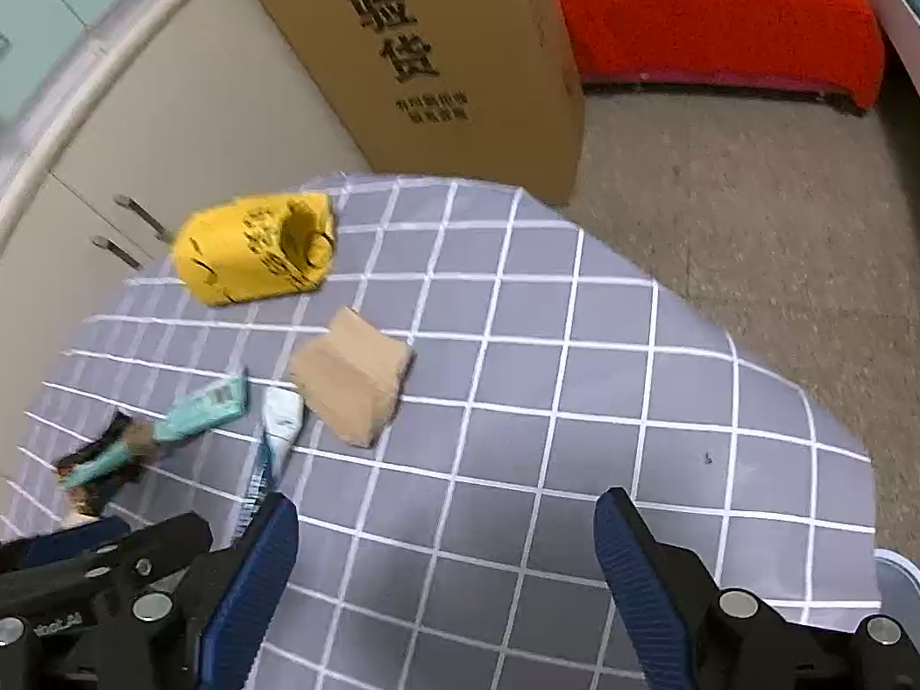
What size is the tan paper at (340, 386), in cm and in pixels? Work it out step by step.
True size ≈ 4.9 cm
Opposite edges: (320, 416), (379, 332)
Size in the image = √((379 - 320)² + (416 - 332)²) = 103 px
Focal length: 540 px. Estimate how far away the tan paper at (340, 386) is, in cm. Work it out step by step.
Distance = focal length · true size / size in the image = 540 · 4.9 / 103 = 25.7 cm
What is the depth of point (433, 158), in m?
1.11
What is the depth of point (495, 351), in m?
0.25
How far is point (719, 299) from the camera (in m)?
0.94
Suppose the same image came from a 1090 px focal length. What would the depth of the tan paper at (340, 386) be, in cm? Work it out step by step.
Distance = focal length · true size / size in the image = 1090 · 4.9 / 103 = 51.9 cm
